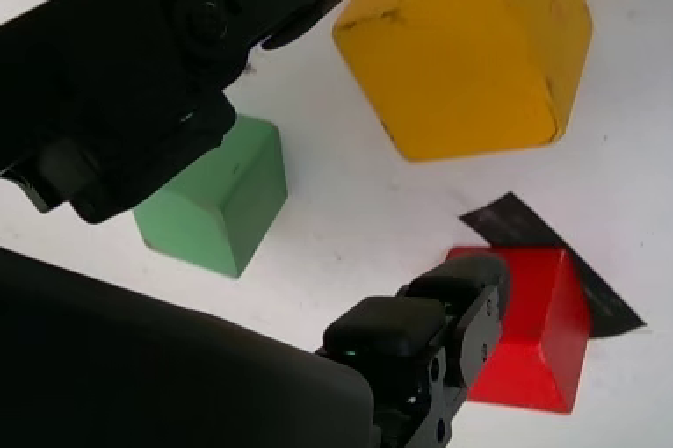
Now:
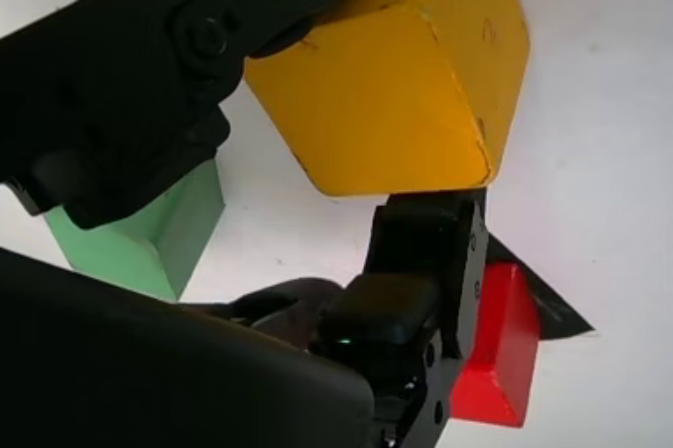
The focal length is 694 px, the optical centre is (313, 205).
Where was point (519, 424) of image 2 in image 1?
[566, 411]
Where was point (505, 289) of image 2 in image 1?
[551, 272]
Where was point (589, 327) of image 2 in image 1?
[641, 322]
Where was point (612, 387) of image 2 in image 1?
[666, 397]
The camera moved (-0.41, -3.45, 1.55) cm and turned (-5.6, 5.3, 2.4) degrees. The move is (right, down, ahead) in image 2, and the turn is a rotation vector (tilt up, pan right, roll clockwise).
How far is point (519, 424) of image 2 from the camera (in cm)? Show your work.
In image 1: (566, 411)
Lens distortion: small
Corrected for the turn = (566, 411) rotated by (5.6, -5.3, -2.4) degrees = (497, 325)
Shift in y = 325 - 424 = -99 px
Pixels from centre = 325 - 205 = 120 px
Depth = (focal length * move down - pixels from centre * move ahead) / shift = (694 * (-3.45) - 120 * 1.55) / (-99) = (-2394.3 - 186) / (-99) = -2580.3 / (-99) = 26.1 cm
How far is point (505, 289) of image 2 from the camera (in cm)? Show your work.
In image 1: (551, 272)
Lens distortion: small
Corrected for the turn = (551, 272) rotated by (5.6, -5.3, -2.4) degrees = (482, 195)
Shift in y = 195 - 289 = -94 px
Pixels from centre = 195 - 205 = -10 px
Depth = (focal length * move down - pixels from centre * move ahead) / shift = (694 * (-3.45) - (-10) * 1.55) / (-94) = (-2394.3 - (-15.5)) / (-94) = -2378.8 / (-94) = 25.3 cm
